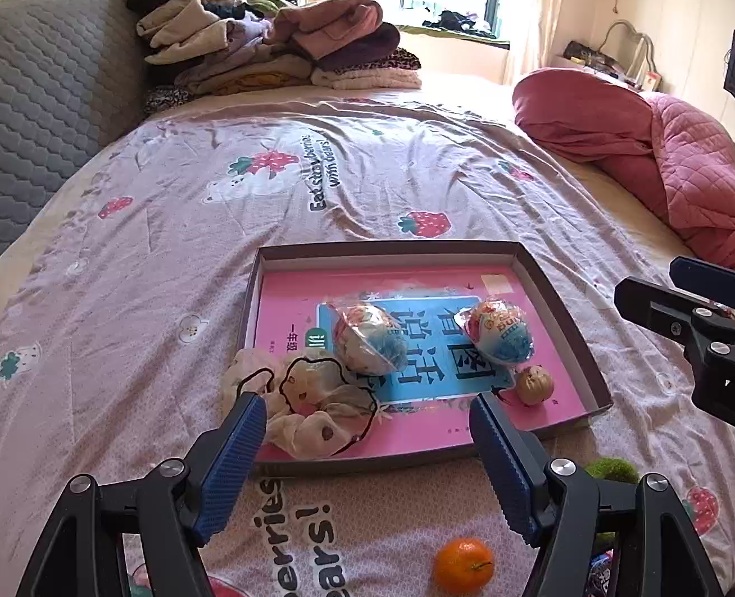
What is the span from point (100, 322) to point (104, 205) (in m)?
0.280

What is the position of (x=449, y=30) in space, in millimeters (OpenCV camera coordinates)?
(654, -2172, 2129)

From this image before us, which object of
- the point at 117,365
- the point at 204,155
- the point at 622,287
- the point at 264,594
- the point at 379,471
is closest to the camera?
the point at 622,287

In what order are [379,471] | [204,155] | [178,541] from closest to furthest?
[178,541], [379,471], [204,155]

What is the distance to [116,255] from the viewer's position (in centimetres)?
36.4

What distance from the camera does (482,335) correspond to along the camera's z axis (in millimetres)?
275

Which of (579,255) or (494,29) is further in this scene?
(494,29)

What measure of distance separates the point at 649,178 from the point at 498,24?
2.795 metres

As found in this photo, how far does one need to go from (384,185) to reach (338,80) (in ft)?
2.392

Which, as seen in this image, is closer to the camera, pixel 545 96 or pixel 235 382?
pixel 235 382

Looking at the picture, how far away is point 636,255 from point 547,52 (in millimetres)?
2760

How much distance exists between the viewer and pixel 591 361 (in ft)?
0.869

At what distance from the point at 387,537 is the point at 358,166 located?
1.685ft

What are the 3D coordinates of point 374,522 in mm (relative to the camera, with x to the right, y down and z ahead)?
(4, 151, 199)

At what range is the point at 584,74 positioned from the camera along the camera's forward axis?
0.609 metres

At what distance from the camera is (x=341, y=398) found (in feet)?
0.799

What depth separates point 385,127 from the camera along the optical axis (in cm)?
66.8

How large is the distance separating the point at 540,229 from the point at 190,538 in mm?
521

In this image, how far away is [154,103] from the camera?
89.2 centimetres

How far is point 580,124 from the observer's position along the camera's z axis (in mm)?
650

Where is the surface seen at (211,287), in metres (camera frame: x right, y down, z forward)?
(-0.162, -0.012, 0.334)

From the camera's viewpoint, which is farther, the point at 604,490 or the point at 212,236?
the point at 212,236

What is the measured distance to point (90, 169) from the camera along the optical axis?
56.4 centimetres
